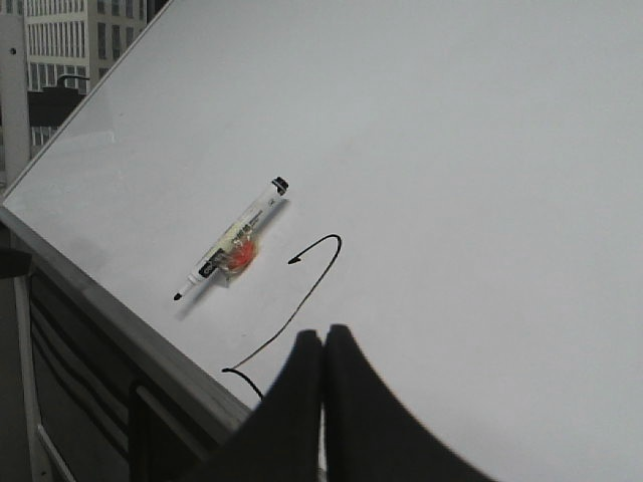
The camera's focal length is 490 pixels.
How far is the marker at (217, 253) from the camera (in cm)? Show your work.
Actual size ≈ 13.8 cm
Endpoints: (175, 299), (285, 182)
Size in pixels = √((285 - 175)² + (299 - 182)²) = 161 px
Distance = focal length × actual size / size in pixels = 490 × 13.8 / 161 = 42.0 cm
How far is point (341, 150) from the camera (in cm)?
44.6
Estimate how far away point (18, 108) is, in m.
0.785
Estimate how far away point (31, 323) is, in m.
0.869
